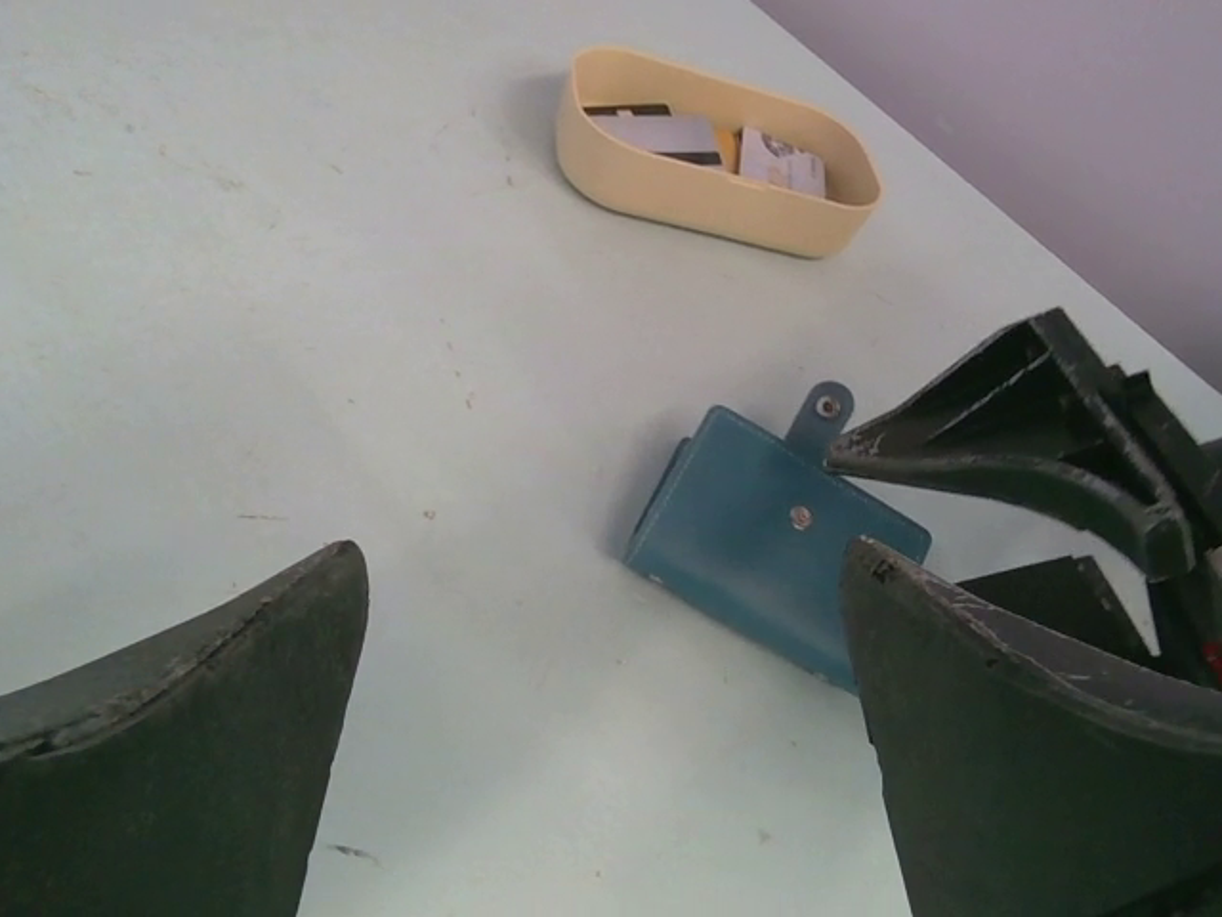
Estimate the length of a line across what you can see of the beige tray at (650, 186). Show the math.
True size ≈ 19.2 cm
Edge pixels: (559, 110), (873, 206)
Size in pixels = √((873 - 559)² + (206 - 110)²) = 328 px
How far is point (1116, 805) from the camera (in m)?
0.069
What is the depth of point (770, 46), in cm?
64.5
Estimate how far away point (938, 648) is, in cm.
10.5
